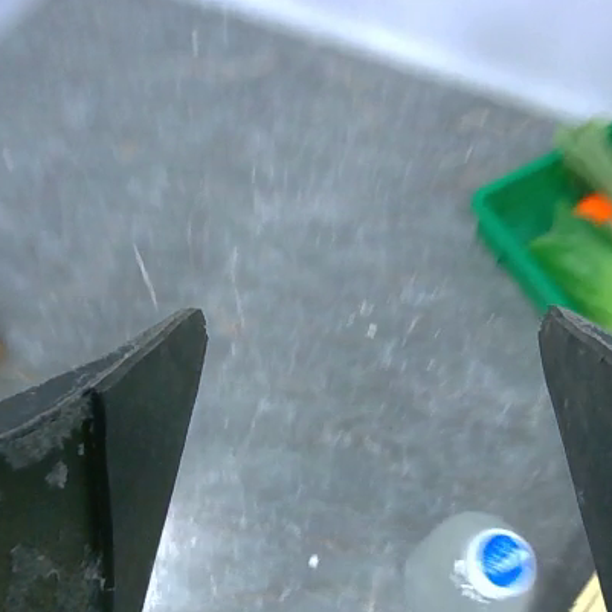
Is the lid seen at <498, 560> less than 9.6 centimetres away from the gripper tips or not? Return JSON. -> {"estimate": false}
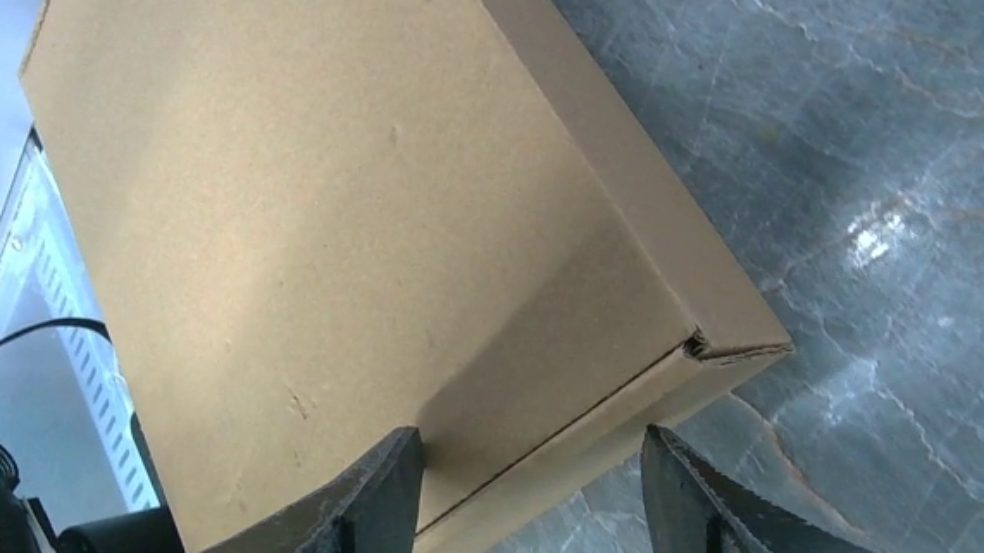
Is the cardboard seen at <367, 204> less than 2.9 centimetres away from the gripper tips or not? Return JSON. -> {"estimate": false}
